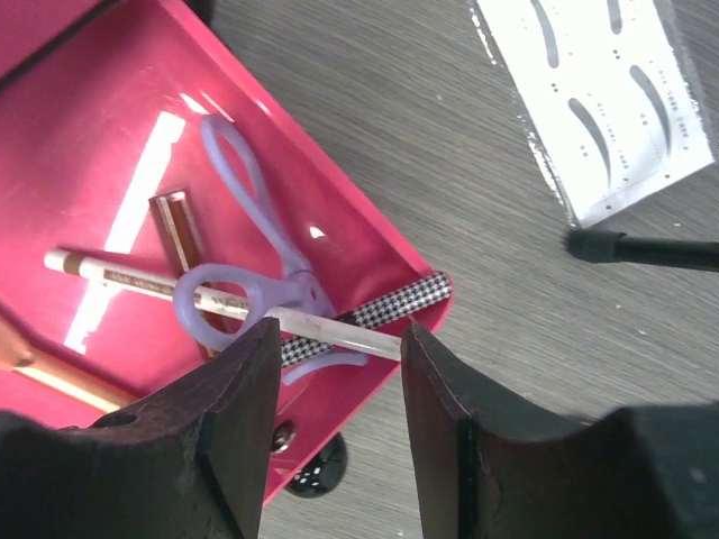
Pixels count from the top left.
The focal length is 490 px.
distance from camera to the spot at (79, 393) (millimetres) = 174
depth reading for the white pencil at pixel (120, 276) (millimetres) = 170
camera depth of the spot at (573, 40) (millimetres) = 260
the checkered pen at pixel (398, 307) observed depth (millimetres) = 173
